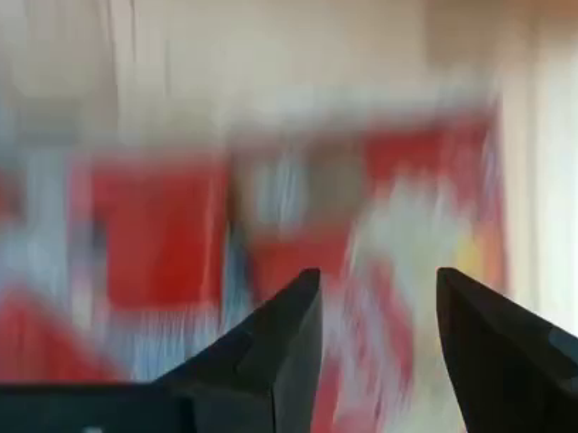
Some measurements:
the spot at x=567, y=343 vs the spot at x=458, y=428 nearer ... the spot at x=567, y=343
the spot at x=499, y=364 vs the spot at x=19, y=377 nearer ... the spot at x=499, y=364
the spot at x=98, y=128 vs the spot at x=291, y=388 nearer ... the spot at x=291, y=388
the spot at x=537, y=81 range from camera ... 0.184 m
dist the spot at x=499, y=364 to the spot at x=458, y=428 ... 0.158 m
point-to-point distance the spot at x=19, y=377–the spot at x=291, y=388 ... 0.121 m
